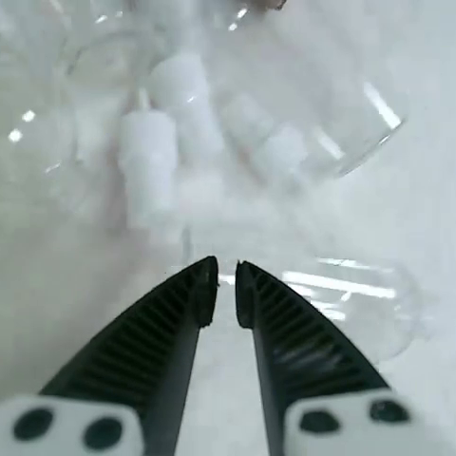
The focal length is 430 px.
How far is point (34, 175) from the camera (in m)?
0.171
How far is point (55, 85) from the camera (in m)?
0.186
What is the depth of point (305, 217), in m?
0.211
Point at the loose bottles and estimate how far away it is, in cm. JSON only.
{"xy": [356, 304], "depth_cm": 20.7}
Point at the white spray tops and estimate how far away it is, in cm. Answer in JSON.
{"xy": [148, 166], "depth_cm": 17.2}
